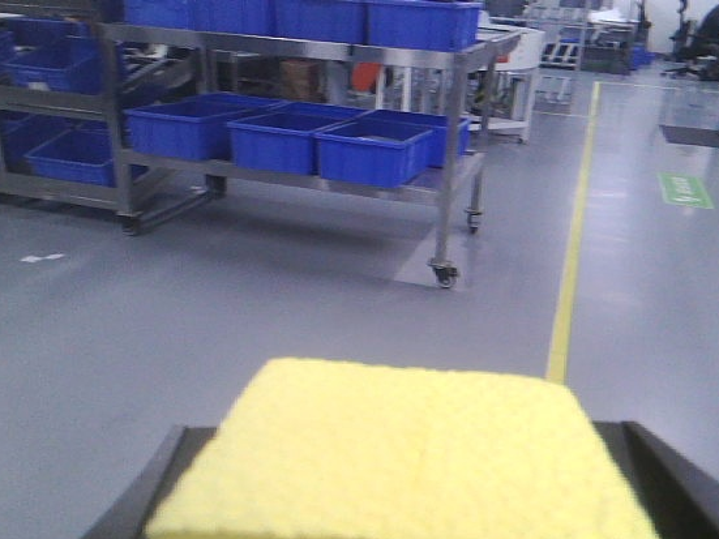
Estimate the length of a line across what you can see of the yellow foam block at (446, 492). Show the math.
Physical span ≈ 5.9 cm
Opposite edges: (172, 492), (633, 492)
Span in the image = 633 - 172 = 461 px
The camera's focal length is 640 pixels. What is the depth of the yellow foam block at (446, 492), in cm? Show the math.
Depth = focal length × physical span / span in the image = 640 × 5.9 / 461 = 8.2 cm
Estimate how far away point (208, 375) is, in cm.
187.5
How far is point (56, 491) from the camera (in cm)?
142.9
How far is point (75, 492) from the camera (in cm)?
142.7
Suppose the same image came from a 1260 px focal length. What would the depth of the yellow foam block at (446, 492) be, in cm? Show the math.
Depth = focal length × physical span / span in the image = 1260 × 5.9 / 461 = 16.1 cm
